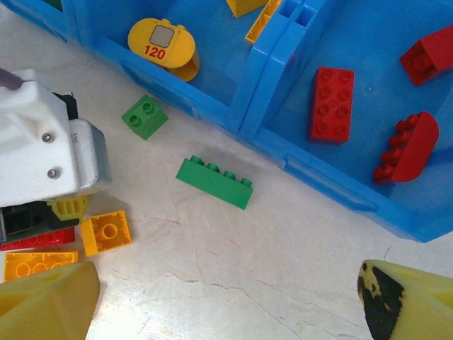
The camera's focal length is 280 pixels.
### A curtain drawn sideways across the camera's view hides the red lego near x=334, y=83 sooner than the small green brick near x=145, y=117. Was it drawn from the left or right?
right

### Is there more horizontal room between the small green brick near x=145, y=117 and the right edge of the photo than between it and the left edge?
yes

